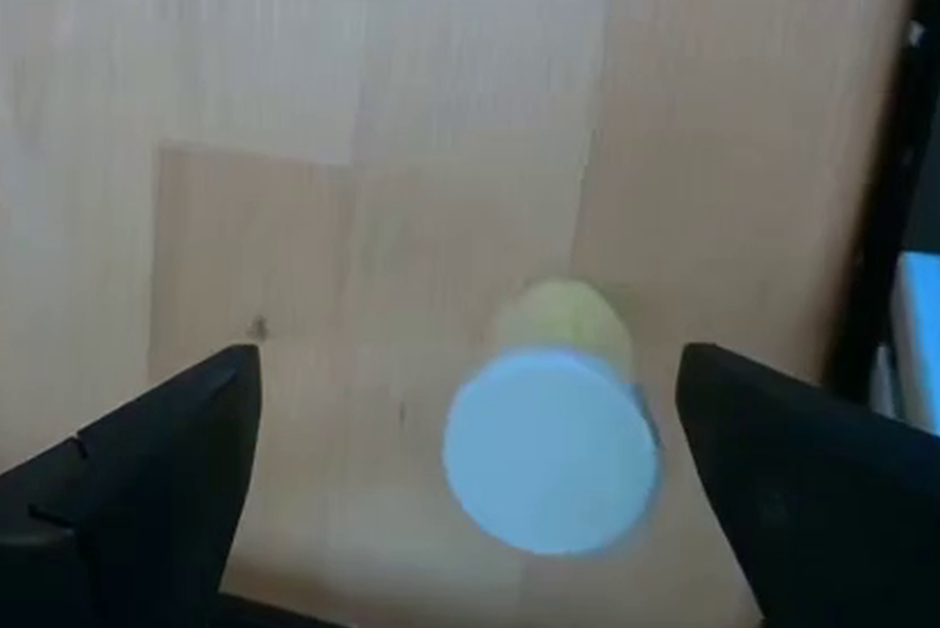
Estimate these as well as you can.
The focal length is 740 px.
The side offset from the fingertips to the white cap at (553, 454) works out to one centimetre right.
